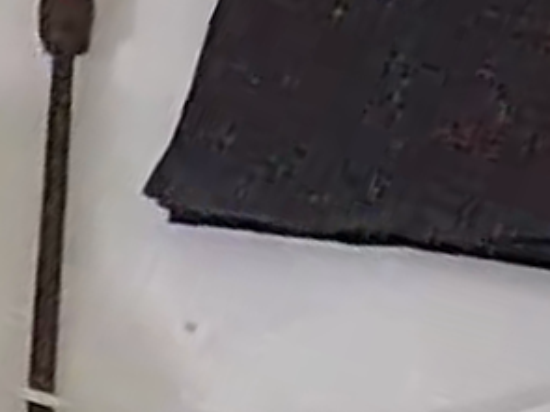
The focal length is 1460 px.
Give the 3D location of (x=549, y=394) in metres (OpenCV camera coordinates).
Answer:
(0.095, 0.065, 0.505)

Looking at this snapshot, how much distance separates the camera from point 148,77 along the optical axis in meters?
0.612

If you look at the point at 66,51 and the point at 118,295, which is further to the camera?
the point at 66,51

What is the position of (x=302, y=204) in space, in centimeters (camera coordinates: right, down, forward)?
(1.1, -0.1, 56.4)

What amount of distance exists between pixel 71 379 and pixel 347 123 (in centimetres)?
15.2

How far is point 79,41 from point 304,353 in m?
0.183

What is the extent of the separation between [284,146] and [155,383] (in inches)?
4.54

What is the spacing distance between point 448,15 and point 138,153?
14.3 centimetres

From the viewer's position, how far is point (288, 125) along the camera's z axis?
58.8cm

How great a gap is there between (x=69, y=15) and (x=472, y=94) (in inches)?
7.04

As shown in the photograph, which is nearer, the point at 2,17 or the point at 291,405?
the point at 291,405

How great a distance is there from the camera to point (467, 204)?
0.554 meters

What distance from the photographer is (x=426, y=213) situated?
55.4cm

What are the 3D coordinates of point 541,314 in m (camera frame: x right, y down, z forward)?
(0.095, 0.039, 0.520)

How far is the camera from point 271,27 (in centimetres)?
62.4

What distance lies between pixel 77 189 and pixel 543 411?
19.7cm

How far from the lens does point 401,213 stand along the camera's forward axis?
555 millimetres

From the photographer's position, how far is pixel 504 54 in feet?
1.951

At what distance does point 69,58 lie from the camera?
0.620m

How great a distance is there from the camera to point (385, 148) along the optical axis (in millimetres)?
575
